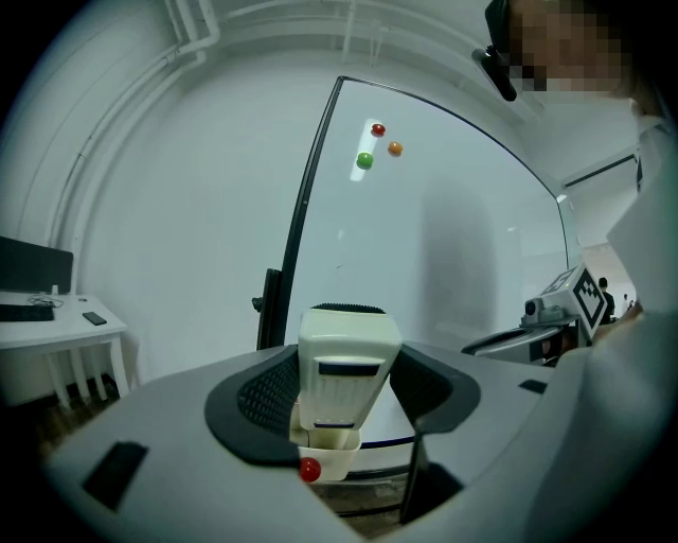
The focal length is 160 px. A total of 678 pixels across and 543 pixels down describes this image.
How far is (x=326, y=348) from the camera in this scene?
6.9cm

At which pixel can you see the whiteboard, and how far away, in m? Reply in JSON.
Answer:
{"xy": [456, 245], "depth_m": 0.270}

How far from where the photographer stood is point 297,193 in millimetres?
250

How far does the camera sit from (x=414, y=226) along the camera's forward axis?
26.4cm

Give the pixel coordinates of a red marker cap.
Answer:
(308, 470)

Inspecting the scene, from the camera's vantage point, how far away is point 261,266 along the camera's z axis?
0.235 m

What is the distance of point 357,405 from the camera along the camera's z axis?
0.084m

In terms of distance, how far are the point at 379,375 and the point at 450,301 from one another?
0.258m

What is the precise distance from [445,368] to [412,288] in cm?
21.6

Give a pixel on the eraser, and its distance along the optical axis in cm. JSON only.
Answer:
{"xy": [349, 362], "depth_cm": 7.1}

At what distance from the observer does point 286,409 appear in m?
0.068

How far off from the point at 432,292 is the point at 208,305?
388 mm

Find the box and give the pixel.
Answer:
(331, 461)

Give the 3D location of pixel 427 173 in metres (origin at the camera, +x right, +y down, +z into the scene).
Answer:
(0.180, -0.198, 0.280)

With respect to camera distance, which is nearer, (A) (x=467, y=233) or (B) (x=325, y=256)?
(B) (x=325, y=256)

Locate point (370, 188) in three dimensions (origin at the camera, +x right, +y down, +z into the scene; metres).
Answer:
(0.052, -0.142, 0.263)

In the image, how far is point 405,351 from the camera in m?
0.073

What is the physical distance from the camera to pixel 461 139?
0.309 meters

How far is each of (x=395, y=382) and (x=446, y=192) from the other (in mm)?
356

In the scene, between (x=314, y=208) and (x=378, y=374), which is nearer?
(x=378, y=374)

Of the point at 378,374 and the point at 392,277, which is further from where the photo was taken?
the point at 392,277
